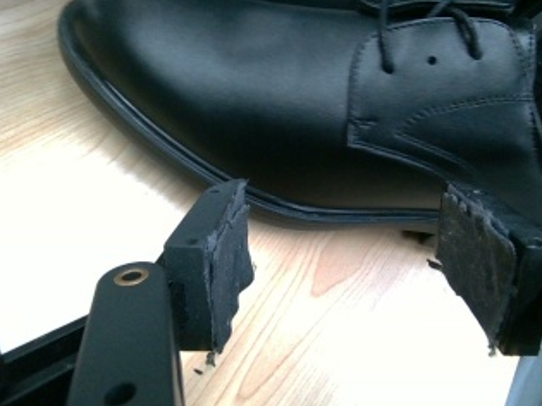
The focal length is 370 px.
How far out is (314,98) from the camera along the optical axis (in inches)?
5.89

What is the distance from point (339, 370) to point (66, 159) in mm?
163

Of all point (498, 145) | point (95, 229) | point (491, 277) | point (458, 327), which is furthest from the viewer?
point (458, 327)

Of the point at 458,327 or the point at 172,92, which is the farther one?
the point at 458,327

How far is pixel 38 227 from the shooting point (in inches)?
6.55

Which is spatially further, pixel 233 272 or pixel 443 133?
pixel 443 133

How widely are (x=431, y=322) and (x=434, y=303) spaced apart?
0.038ft

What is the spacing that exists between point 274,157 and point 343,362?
10.6cm

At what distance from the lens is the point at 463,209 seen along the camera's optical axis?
89 mm

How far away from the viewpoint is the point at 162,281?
71 millimetres

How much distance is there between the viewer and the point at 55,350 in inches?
2.70

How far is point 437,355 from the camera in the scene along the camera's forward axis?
0.651 feet

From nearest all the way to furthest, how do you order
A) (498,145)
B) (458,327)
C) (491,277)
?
(491,277)
(498,145)
(458,327)

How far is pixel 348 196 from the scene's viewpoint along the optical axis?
0.551ft

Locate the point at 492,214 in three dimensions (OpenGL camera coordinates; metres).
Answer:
(0.050, -0.003, -0.079)

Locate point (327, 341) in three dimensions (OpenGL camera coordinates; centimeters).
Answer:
(2.9, -6.9, -18.4)

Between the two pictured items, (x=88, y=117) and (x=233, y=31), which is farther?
(x=88, y=117)

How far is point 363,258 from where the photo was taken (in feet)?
0.678

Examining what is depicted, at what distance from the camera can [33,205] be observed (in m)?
0.169

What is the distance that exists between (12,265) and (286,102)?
12.8 cm

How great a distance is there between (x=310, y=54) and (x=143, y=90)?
7.3 cm

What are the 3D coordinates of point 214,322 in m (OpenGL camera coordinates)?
(-0.012, -0.025, -0.079)

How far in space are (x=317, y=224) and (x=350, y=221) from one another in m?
0.016
